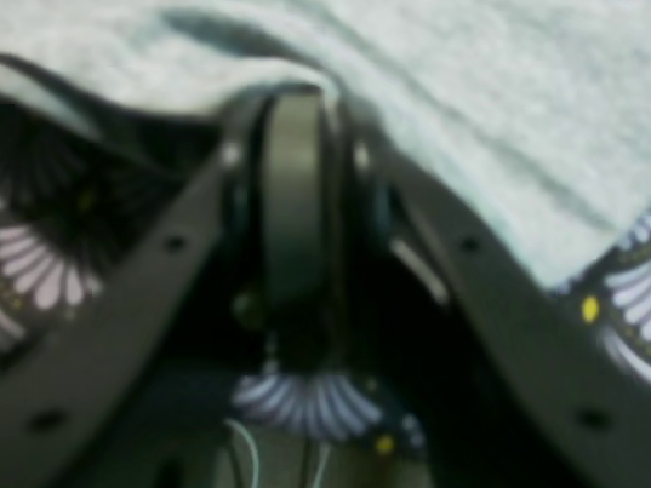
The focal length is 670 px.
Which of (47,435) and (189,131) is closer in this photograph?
(47,435)

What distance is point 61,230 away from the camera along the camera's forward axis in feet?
0.490

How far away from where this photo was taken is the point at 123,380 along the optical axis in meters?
0.064

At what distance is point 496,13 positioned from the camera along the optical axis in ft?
0.548

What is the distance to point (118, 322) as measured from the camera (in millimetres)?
71

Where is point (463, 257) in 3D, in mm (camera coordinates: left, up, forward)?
(-17, -1, 80)

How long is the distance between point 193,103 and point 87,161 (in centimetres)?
4.2

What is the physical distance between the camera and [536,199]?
15.1 centimetres

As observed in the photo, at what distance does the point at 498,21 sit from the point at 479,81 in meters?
0.019

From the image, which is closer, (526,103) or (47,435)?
(47,435)

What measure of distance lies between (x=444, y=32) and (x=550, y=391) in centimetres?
12.4

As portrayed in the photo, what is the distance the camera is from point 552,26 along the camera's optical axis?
166 mm

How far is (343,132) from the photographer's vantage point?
0.104 m

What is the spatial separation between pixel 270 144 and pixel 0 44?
3.82 inches

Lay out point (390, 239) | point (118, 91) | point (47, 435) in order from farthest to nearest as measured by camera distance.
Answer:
1. point (118, 91)
2. point (390, 239)
3. point (47, 435)

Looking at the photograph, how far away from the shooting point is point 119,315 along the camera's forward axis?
73mm

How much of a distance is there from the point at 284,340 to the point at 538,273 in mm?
71

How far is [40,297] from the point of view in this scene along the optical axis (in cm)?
14.5

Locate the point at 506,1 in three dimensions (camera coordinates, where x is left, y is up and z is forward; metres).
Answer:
(-0.047, 0.063, 0.168)

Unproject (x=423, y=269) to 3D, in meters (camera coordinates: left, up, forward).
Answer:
(-0.012, -0.003, 0.082)

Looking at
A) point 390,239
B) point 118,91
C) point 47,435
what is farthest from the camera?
point 118,91

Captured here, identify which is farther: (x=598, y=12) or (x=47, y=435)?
(x=598, y=12)
